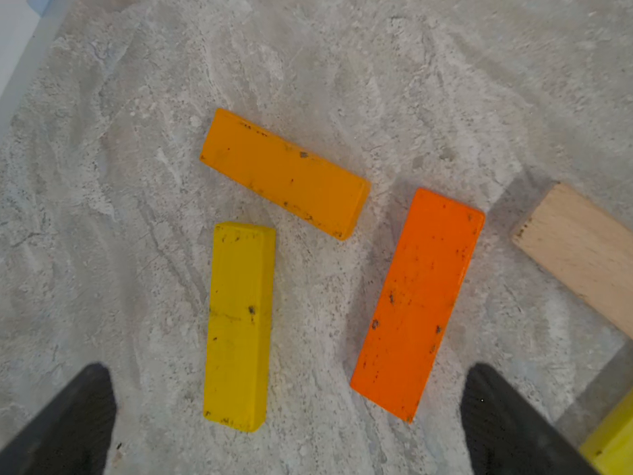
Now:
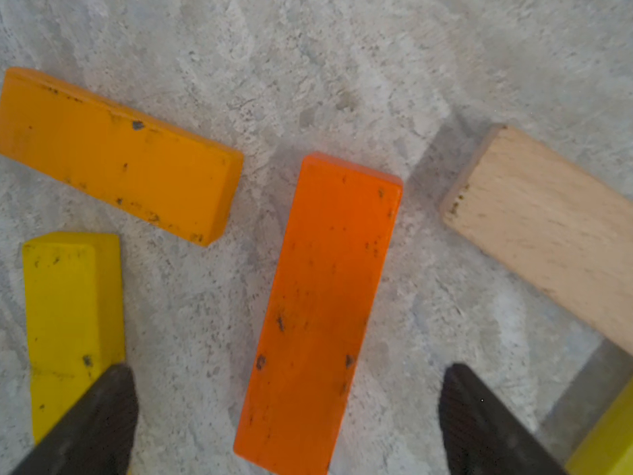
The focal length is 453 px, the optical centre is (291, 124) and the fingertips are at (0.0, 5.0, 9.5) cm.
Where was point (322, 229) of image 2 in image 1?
[426, 237]
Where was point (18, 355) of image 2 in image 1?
[192, 305]
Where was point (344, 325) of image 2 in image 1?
[437, 306]
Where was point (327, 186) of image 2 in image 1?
[431, 209]
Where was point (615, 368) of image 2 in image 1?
out of view
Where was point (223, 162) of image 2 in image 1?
[360, 185]
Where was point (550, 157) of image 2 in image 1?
[591, 207]
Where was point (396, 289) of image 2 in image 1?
[474, 288]
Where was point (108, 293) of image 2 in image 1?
[269, 266]
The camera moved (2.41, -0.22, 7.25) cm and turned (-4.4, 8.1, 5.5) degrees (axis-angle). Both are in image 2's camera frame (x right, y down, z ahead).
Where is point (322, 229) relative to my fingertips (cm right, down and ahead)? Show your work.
In image 1: (426, 237)
Lens distortion: small
With the camera's turn undone = (426, 237) rotated by (4.4, -8.1, -5.5) degrees = (365, 188)
Shift in x = 365 - 322 = 43 px
Pixels from centre = 365 - 291 = 74 px
Depth = (focal length * move right - pixels from centre * move ahead) / shift = (453 * 2.41 - 74 * 7.25) / 43 = (1091.73 - 536.5) / 43 = 555.23 / 43 = 12.9 cm
Right of the camera ≈ 0.9 cm
Down from the camera ≈ 2.8 cm
Offset = (right, down, depth) - fingertips = (0.9, 2.8, 12.9) - (0.0, 5.0, 9.5) = (0.9, -2.2, 3.4) cm
Would closing now pinch that exact spot? no
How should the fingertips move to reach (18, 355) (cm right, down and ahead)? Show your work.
In image 1: (192, 305)
Lens distortion: small
With the camera's turn undone = (192, 305) rotated by (4.4, -8.1, -5.5) degrees = (143, 284)
Shift in x = 143 - 18 = 125 px
Pixels from centre = 143 - 291 = -148 px
Depth = (focal length * move right - pixels from centre * move ahead) / shift = (453 * 2.41 - (-148) * 7.25) / 125 = (1091.73 - (-1073)) / 125 = 2164.73 / 125 = 17.3 cm
Right of the camera ≈ -10.4 cm
Down from the camera ≈ 8.2 cm
Offset = (right, down, depth) - fingertips = (-10.4, 8.2, 17.3) - (0.0, 5.0, 9.5) = (-10.4, 3.2, 7.8) cm
Would closing now pinch that exact spot? no
